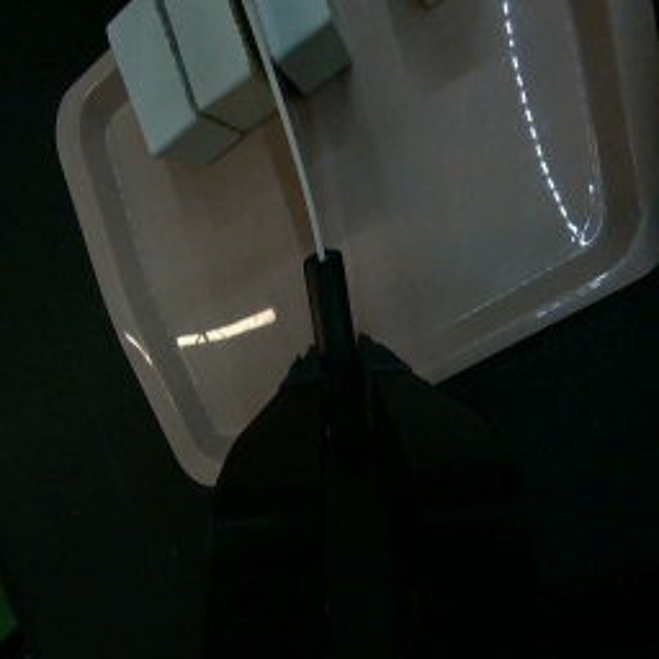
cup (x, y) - Cup not found
